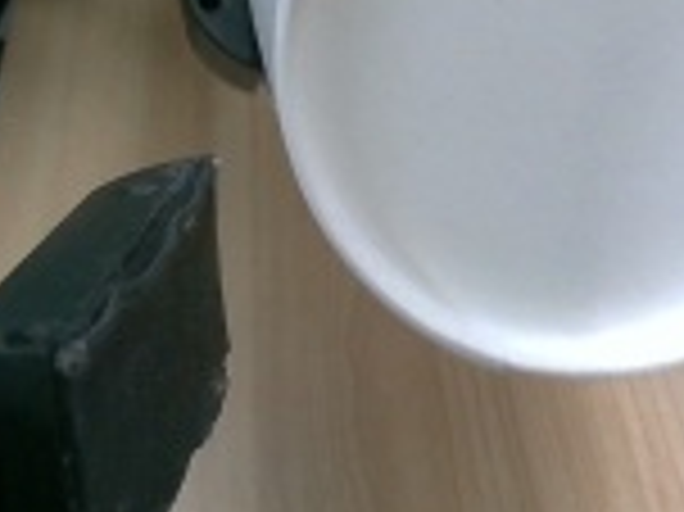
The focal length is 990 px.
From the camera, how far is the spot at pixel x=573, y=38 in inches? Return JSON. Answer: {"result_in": 3.9}
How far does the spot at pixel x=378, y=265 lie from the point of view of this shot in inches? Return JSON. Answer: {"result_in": 4.1}
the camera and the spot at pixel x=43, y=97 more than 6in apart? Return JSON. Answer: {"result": true}
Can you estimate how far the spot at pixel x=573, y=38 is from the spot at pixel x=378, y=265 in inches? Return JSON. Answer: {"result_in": 1.2}
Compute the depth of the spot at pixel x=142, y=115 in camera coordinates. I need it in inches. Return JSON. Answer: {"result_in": 13.0}
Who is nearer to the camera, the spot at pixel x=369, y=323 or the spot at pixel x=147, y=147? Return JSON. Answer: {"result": "spot at pixel x=369, y=323"}
